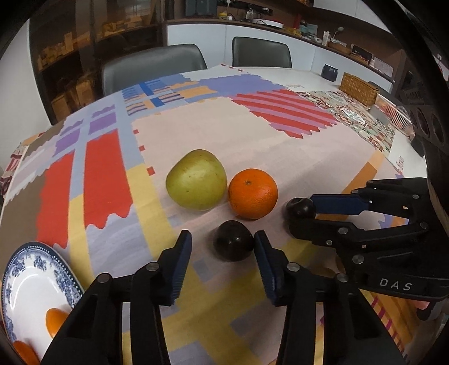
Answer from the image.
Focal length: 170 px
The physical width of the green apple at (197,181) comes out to 1.8 inches.
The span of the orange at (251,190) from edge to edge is 1.6 inches.
